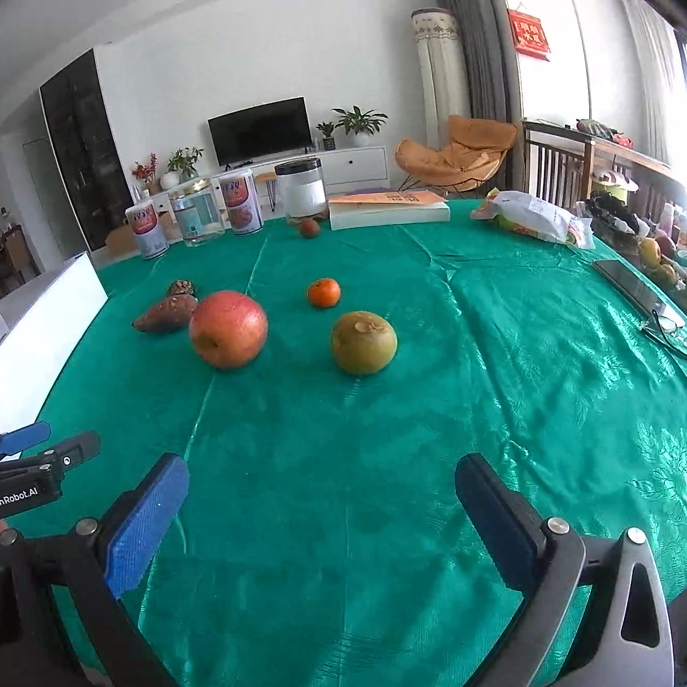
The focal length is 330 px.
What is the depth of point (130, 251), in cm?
254.2
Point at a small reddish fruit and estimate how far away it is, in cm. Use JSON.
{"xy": [309, 228], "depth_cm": 49.9}
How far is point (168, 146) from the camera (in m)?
2.311
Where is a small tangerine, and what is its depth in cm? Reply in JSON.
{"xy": [324, 291], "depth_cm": 34.0}
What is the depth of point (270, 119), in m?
2.237
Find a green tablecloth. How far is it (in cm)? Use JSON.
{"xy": [367, 528], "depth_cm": 17.4}
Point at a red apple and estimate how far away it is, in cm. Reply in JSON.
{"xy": [227, 328], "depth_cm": 26.4}
